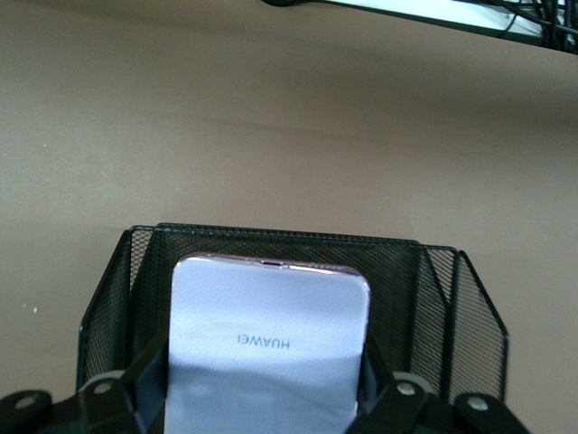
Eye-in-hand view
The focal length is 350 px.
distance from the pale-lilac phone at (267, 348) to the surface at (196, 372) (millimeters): 29
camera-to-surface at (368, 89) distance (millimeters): 328
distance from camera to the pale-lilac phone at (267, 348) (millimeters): 131
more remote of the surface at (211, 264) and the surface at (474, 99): surface at (474, 99)
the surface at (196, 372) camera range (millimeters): 133
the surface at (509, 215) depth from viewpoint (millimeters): 348
